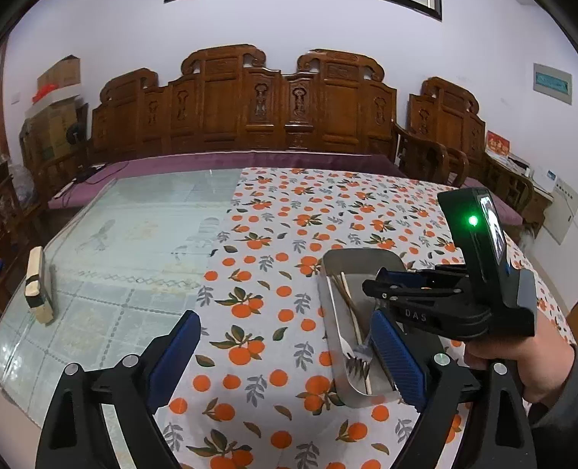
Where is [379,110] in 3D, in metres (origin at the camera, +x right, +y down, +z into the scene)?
(0.545, -0.755, 1.202)

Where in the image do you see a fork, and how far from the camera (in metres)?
(357,360), 0.241 metres

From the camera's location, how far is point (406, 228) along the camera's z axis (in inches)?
19.08

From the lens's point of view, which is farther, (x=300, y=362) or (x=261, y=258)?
(x=261, y=258)

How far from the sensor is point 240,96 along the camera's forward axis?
117.5cm

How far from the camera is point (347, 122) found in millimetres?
1238

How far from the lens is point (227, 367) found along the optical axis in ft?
0.765

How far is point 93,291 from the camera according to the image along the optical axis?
30.1 centimetres

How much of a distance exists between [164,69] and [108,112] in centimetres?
51.8

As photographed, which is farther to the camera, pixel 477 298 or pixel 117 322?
pixel 117 322

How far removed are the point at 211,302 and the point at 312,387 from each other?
17.9 cm

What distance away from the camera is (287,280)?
34.9 centimetres

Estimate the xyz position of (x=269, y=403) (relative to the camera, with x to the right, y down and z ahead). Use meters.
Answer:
(-0.020, 0.179, 0.201)

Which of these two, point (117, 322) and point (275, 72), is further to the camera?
point (275, 72)

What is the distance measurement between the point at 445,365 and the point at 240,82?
4.825 feet

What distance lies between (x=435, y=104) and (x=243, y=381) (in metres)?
1.720

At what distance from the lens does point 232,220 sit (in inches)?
18.78

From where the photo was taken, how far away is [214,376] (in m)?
0.220
